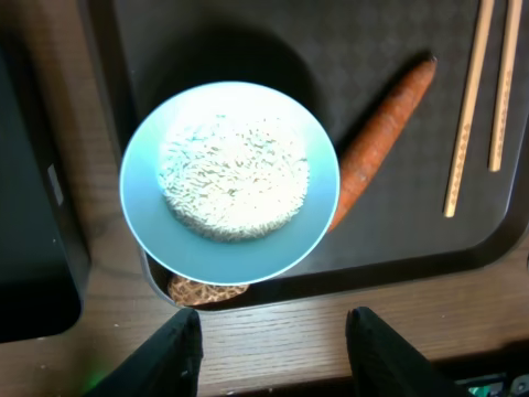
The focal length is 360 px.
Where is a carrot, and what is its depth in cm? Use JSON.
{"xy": [366, 153], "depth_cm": 22.6}
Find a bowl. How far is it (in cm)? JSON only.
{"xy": [224, 264], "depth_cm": 22.7}
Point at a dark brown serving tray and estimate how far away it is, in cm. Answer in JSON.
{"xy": [327, 50], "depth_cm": 22.0}
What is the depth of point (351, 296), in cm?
30.4
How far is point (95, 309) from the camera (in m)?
0.27
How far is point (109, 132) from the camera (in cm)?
20.8
